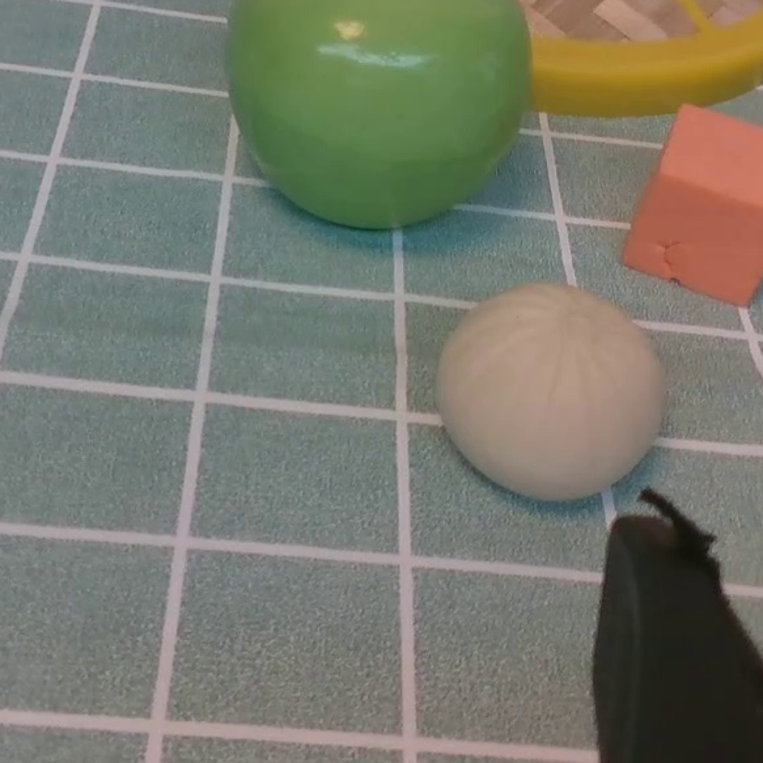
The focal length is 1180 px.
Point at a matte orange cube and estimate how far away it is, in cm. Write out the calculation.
Position in the image: (720, 198)
Endpoints: (687, 287), (749, 123)
Size in pixels = √((749 - 687)² + (287 - 123)²) = 175 px
Physical size ≈ 4.7 cm
Depth = focal length · physical size / size in pixels = 1180 · 4.7 / 175 = 31.7 cm
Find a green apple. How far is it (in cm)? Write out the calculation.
Position in the image: (376, 18)
Endpoints: (227, 70), (530, 70)
Size in pixels = 530 - 227 = 303 px
Physical size ≈ 7.6 cm
Depth = focal length · physical size / size in pixels = 1180 · 7.6 / 303 = 29.6 cm
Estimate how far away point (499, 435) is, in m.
0.253
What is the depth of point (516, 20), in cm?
29.6
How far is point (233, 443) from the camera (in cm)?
26.9
